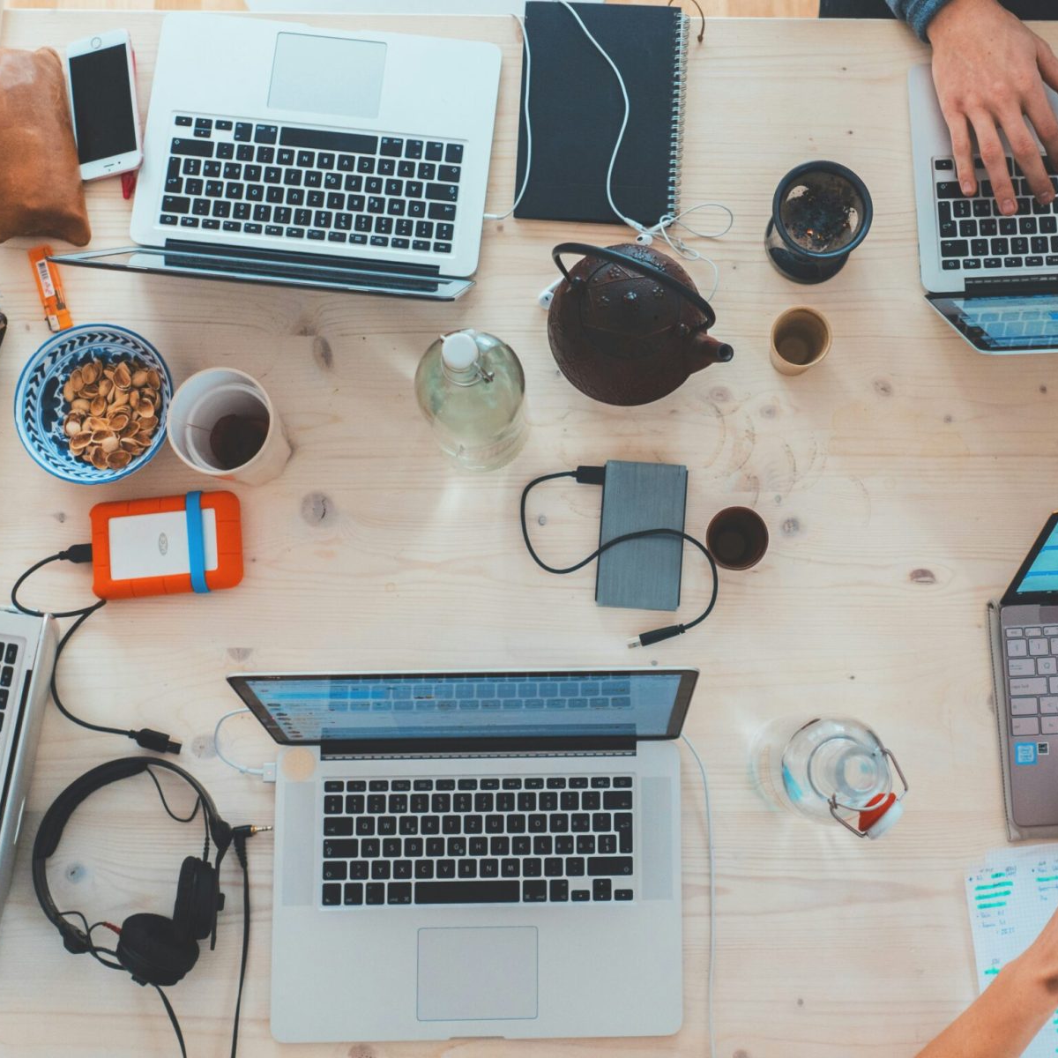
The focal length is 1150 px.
The photo places the brown leather pencil case at a depth of 1054 mm.
Edge to edge, the open silver laptop at (474, 852) spans 351 mm.
The estimated width of the cast iron teapot is 153 mm.
